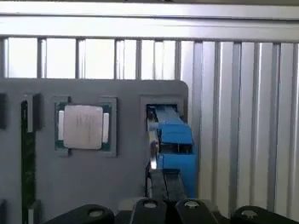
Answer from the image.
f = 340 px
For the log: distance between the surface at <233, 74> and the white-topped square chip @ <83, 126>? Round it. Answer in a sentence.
Between the surface at <233, 74> and the white-topped square chip @ <83, 126>, the distance is 6 inches.
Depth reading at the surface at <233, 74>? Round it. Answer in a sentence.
The surface at <233, 74> is at a depth of 14 inches.
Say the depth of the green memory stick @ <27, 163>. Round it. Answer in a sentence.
The camera is separated from the green memory stick @ <27, 163> by 13 inches.
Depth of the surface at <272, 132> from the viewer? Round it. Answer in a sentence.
From where the picture was taken, the surface at <272, 132> is about 14 inches away.
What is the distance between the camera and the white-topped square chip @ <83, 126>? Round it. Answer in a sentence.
The white-topped square chip @ <83, 126> lies at roughly 13 inches from the camera.
